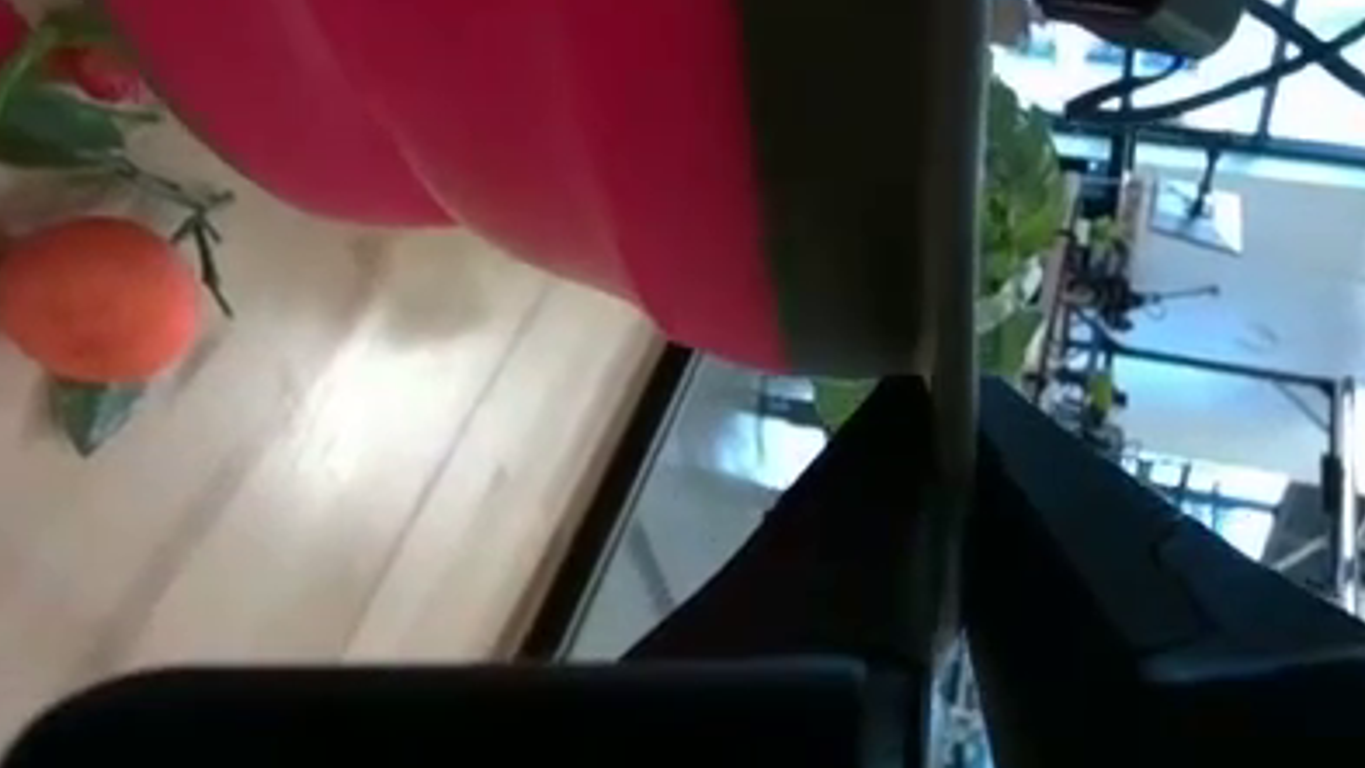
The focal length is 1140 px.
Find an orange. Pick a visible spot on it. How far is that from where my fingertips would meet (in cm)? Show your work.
Where the fingertips would meet: at (966, 440), depth ≈ 10.9 cm
Orange: at (92, 286), depth ≈ 26.5 cm
Ahead = object depth - fingertip depth = 26.5 - 10.9 = 15.6 cm
Right of the fingertips ≈ -19.1 cm
Down from the fingertips ≈ -0.9 cm
Straight-line distance = √(ahead² + right² + down²) = √(15.6² + (-19.1)² + (-0.9)²) = 24.7 cm
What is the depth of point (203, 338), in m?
0.34
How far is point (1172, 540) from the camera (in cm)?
7.1
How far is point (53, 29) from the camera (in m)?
0.28
